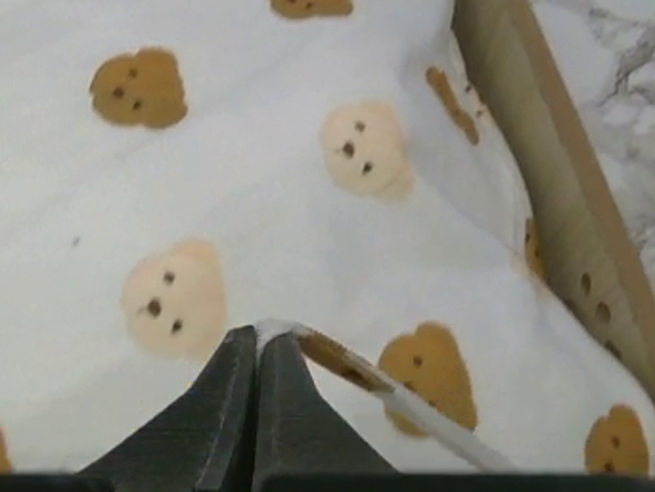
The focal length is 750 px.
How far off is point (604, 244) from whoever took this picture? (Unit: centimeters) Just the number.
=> 31
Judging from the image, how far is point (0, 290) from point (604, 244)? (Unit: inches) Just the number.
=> 9
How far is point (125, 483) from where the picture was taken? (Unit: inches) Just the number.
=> 3
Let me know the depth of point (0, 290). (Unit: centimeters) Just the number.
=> 22
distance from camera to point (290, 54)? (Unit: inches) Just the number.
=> 11
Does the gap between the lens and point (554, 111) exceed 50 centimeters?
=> no
